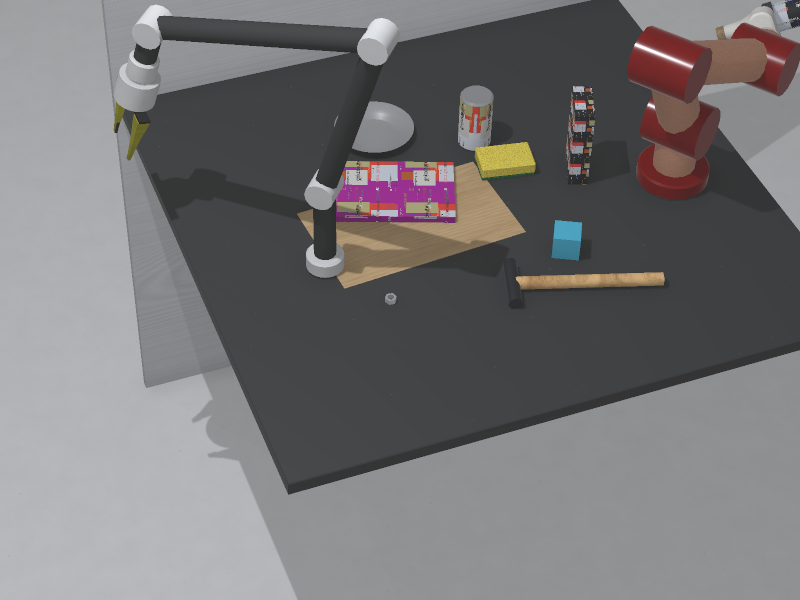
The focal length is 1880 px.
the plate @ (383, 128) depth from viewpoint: 3.83 m
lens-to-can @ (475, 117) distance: 3.72 m
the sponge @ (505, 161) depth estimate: 3.72 m
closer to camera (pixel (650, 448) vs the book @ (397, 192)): The book @ (397, 192)
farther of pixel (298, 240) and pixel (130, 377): Pixel (130, 377)
